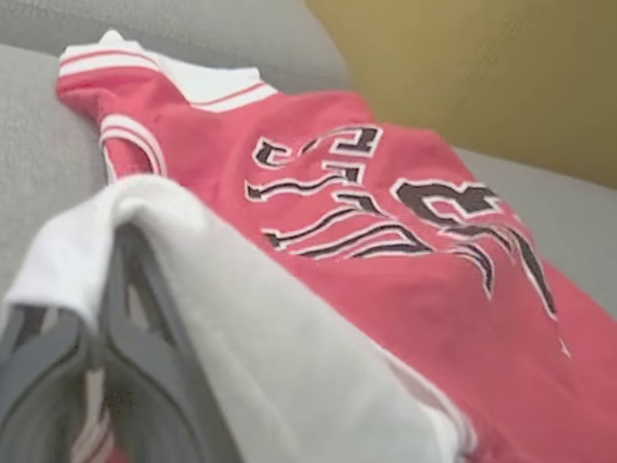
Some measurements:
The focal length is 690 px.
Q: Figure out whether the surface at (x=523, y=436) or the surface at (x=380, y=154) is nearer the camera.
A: the surface at (x=523, y=436)
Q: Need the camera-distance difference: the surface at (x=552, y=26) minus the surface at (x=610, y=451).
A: 376 mm
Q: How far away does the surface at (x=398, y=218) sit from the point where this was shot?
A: 326 mm
